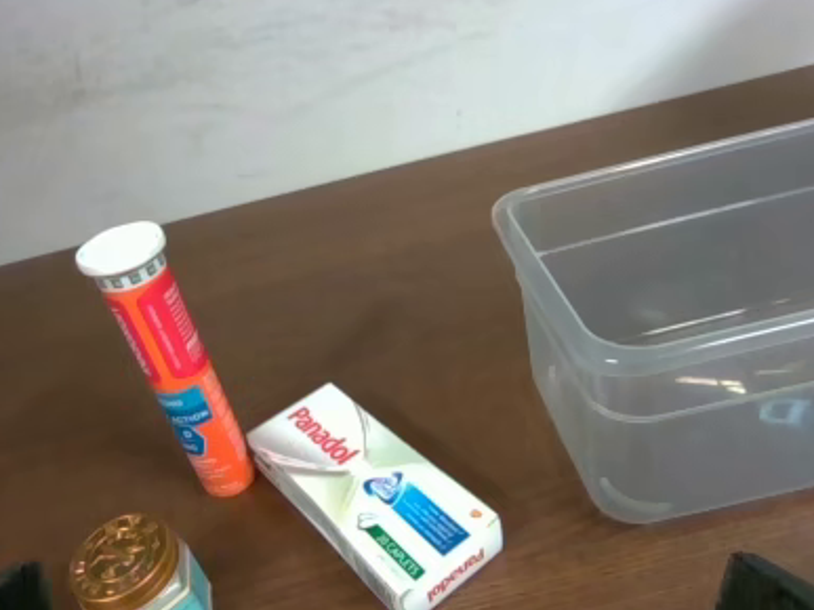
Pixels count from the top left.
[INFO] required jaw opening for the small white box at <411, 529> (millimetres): 51
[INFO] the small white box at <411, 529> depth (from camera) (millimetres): 267
